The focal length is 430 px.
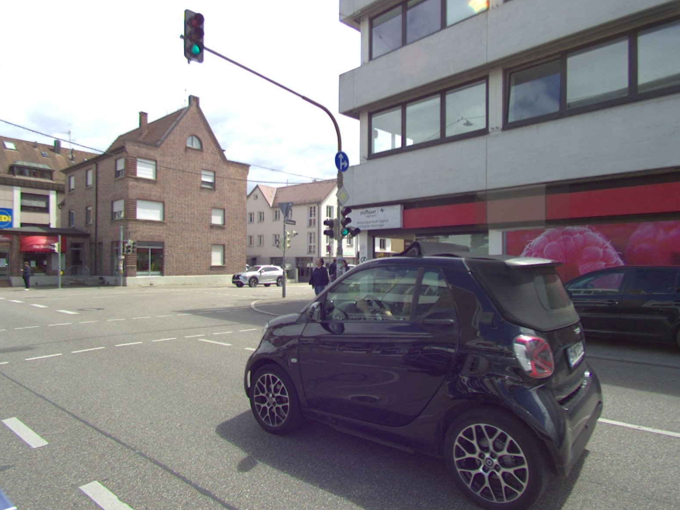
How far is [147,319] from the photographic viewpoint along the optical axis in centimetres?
1231

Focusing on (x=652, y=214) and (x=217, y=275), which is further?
(x=217, y=275)

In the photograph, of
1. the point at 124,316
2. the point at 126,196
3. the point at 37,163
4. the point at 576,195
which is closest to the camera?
the point at 576,195

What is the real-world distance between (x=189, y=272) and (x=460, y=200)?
24.9 m

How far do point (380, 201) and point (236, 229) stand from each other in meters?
23.7

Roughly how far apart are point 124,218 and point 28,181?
1826cm

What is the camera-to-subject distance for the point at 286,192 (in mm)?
49575

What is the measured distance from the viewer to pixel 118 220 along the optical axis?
30881 mm

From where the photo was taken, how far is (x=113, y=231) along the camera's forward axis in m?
31.0

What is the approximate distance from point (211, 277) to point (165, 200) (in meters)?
6.94

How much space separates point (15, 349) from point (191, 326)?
12.8ft

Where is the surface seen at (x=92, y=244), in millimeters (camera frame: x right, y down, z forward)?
(-19848, -790, 33730)

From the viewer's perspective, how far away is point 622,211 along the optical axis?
10890 millimetres

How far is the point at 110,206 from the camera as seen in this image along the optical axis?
103 ft

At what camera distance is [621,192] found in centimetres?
1091

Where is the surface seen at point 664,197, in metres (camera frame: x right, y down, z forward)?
(7.40, -1.27, 10.36)

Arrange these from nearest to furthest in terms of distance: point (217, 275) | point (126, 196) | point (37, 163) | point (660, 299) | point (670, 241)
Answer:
point (660, 299), point (670, 241), point (126, 196), point (217, 275), point (37, 163)

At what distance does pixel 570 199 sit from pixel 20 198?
165 feet

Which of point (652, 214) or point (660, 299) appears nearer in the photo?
point (660, 299)

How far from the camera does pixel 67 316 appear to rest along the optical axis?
12.5 m

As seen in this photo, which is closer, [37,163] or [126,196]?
[126,196]

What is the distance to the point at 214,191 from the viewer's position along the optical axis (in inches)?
1386

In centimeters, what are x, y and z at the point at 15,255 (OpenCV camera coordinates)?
(-2342, 7, 3009)
